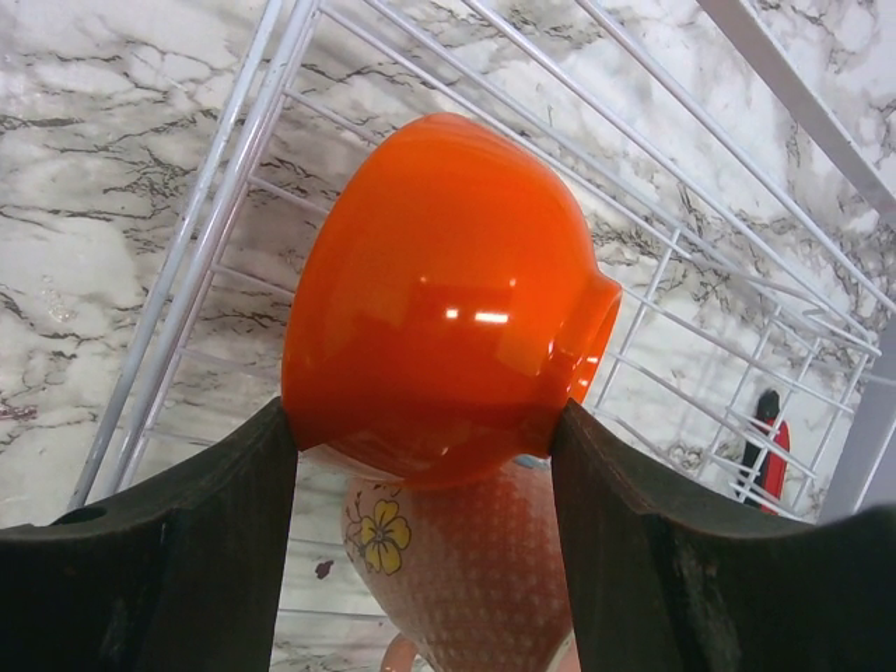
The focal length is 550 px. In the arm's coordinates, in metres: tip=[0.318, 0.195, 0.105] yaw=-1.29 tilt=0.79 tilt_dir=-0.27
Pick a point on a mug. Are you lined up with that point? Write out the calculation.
Mug: at (455, 307)
Where the gripper would land if lowered vertically: (429, 411)
Offset right in the picture: about -0.005 m (as if seen from straight overhead; perspective puts the point's pixel right of the landing spot)
Offset up in the picture: about 0.033 m
Picture right, in the arm's axes = (cos(yaw), sin(yaw)) = (cos(-1.29), sin(-1.29)) = (0.277, -0.961)
Picture up, in the arm's axes = (-sin(yaw), cos(yaw)) = (0.961, 0.277)
Move = offset right * picture right + offset up * picture up = -0.005 * (0.277, -0.961) + 0.033 * (0.961, 0.277) = (0.030, 0.014) m
Goal = tip + move = (0.318, 0.195) + (0.030, 0.014) = (0.348, 0.209) m
Length of the move = sqrt(0.030^2 + 0.014^2) = 0.033 m
Lined up (within 0.02 m)? 0.033 >= 0.02, so no
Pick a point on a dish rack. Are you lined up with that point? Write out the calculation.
Dish rack: at (730, 318)
Where the gripper would land if lowered vertically: (429, 411)
Offset right in the picture: about 0.261 m
Offset up in the picture: about -0.015 m (as if seen from straight overhead; perspective puts the point's pixel above the landing spot)
Picture right, in the arm's axes = (cos(yaw), sin(yaw)) = (cos(-1.29), sin(-1.29)) = (0.277, -0.961)
Picture up, in the arm's axes = (-sin(yaw), cos(yaw)) = (0.961, 0.277)
Move = offset right * picture right + offset up * picture up = 0.261 * (0.277, -0.961) + (-0.015) * (0.961, 0.277) = (0.058, -0.255) m
Goal = tip + move = (0.318, 0.195) + (0.058, -0.255) = (0.376, -0.060) m
Length of the move = sqrt(0.058^2 + (-0.255)^2) = 0.262 m
Lined up (within 0.02 m)? 0.262 >= 0.02, so no
